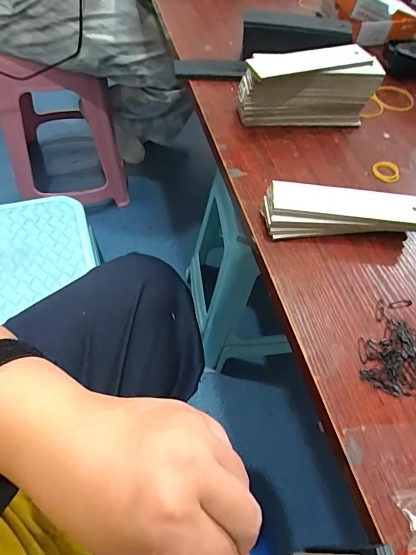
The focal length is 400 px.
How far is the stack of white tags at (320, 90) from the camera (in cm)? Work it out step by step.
Opposite edges: (238, 85), (380, 84)
Real size: about 14.0 cm
Apparent size = sqrt((380 - 238)^2 + (85 - 84)^2) = 142 px
Depth = focal length * real size / apparent size = 400 * 14.0 / 142 = 39.4 cm
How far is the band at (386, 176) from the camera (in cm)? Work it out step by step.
Opposite edges: (371, 172), (399, 172)
Real size: about 2.6 cm
Apparent size = 399 - 371 = 28 px
Depth = focal length * real size / apparent size = 400 * 2.6 / 28 = 37.1 cm
